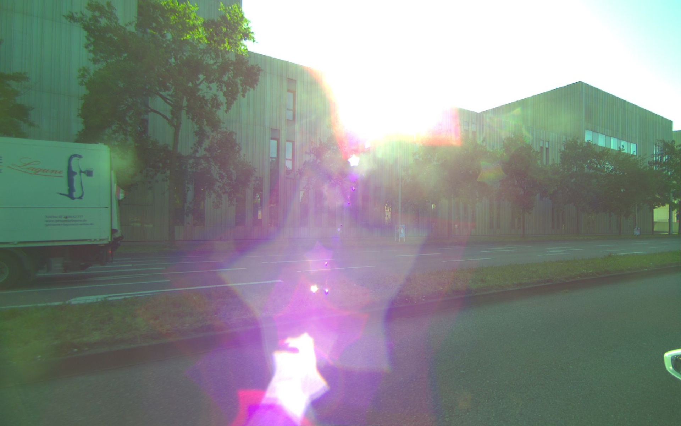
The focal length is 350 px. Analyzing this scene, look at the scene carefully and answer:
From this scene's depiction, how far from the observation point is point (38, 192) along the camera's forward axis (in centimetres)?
712

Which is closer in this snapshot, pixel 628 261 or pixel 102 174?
pixel 102 174

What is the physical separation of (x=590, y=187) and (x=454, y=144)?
22525 mm

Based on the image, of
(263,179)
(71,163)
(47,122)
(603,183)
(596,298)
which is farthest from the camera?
(603,183)

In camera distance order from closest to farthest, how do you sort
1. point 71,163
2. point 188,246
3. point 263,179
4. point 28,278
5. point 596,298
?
1. point 596,298
2. point 71,163
3. point 28,278
4. point 188,246
5. point 263,179

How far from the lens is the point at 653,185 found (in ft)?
156

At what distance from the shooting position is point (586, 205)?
43.6 meters

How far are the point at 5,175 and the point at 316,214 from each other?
2301 centimetres

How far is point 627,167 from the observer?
41.3 metres

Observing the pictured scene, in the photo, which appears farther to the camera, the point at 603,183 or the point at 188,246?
the point at 603,183

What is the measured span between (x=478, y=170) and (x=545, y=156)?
2917 cm

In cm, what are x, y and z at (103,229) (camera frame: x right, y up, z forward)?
(-527, -30, 768)

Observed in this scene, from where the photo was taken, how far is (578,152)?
36548mm

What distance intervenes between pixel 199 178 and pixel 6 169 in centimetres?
1320

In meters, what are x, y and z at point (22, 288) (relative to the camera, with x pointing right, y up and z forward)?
(-6.26, -1.37, 6.82)

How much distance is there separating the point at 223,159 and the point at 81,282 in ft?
32.0

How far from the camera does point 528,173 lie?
101 ft

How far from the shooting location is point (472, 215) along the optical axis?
40.0m

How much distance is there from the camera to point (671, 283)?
8.40m

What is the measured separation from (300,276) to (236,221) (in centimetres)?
1895

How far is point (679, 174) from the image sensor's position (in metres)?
52.3

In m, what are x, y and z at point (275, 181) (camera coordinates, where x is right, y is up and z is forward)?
(-5.35, 2.58, 27.46)

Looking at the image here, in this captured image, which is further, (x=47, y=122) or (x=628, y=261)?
(x=47, y=122)
